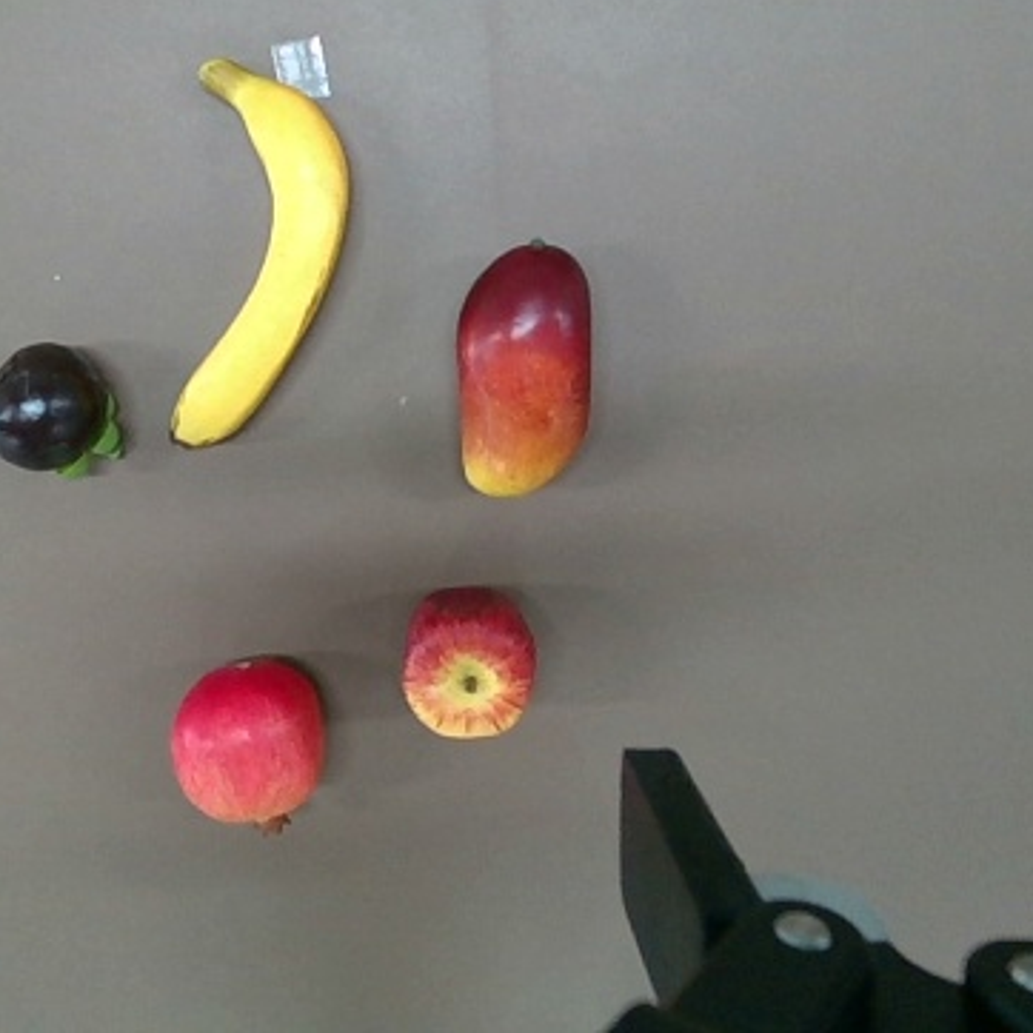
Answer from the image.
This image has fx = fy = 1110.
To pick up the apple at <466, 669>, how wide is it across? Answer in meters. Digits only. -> 0.062
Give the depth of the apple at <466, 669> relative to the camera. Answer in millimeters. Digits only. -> 518
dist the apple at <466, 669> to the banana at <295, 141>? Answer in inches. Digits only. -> 10.2
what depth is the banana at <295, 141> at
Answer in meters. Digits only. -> 0.519
